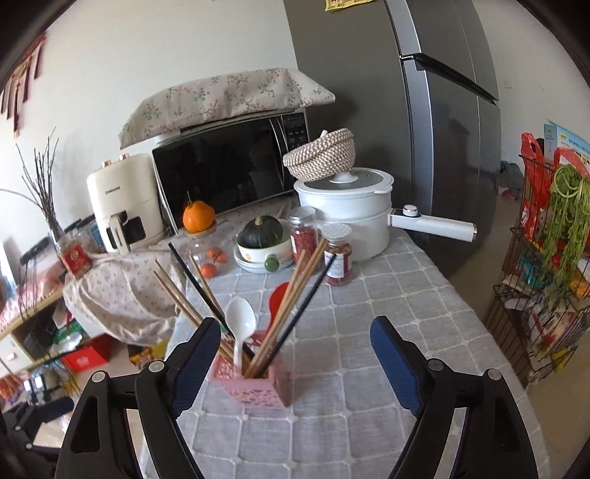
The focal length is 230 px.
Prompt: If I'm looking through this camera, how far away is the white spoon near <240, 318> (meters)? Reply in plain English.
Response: Its depth is about 0.236 meters.

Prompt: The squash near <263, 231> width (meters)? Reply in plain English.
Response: Around 0.100 meters across.

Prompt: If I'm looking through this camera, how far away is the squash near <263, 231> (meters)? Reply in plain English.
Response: 0.521 meters, roughly.

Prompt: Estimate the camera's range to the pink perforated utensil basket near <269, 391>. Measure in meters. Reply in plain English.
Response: I'd estimate 0.234 meters.

